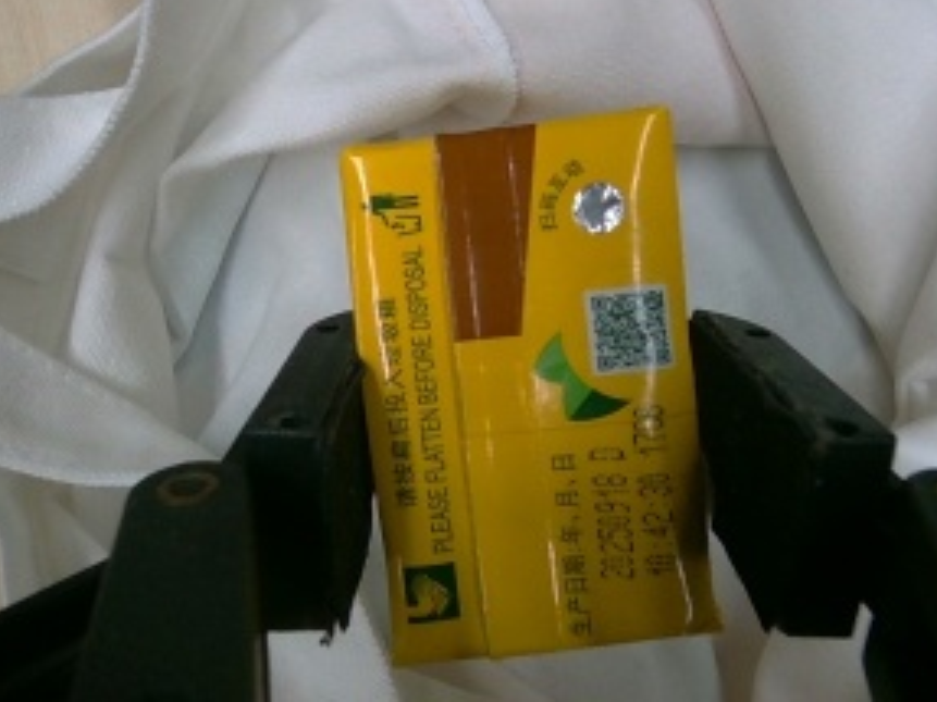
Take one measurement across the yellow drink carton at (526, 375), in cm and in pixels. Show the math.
True span ≈ 5.5 cm
Edges: (503, 129), (553, 649)
Span in pixels = sqrt((553 - 503)^2 + (649 - 129)^2) = 522 px
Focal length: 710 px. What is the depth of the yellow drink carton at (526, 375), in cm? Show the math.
Distance from the camera = focal length * true span / span in pixels = 710 * 5.5 / 522 = 7.5 cm
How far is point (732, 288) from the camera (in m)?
0.199
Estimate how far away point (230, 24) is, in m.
0.150
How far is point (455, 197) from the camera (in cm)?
7.3
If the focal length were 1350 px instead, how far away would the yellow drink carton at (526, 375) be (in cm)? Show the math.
Distance from the camera = focal length * true span / span in pixels = 1350 * 5.5 / 522 = 14.2 cm
